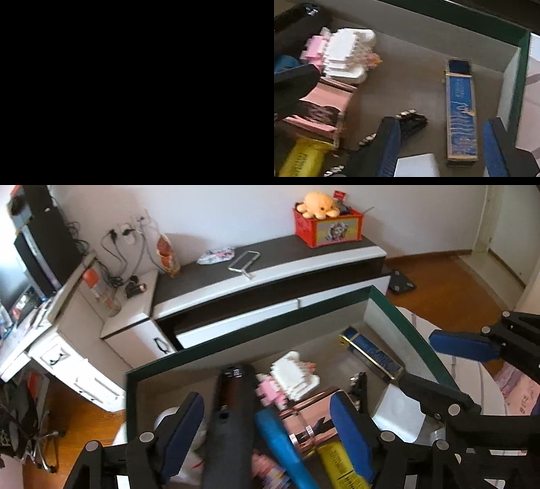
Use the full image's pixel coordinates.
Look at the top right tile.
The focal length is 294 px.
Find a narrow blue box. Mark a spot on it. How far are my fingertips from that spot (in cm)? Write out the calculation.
Where the fingertips would meet: at (441, 134), depth ~ 12.9 cm
Narrow blue box: at (462, 112), depth ~ 19.7 cm
Forward = object depth - fingertip depth = 19.7 - 12.9 = 6.8 cm
Right of the fingertips ~ 1.4 cm
Down from the fingertips ~ 0.4 cm
Straight-line distance = sqrt(forward**2 + right**2 + down**2) = sqrt(6.8**2 + 1.4**2 + 0.4**2) = 7.0 cm
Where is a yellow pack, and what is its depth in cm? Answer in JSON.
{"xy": [300, 164], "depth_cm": 15.9}
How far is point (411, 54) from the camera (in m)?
0.236
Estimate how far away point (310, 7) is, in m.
0.227
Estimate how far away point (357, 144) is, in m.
0.186
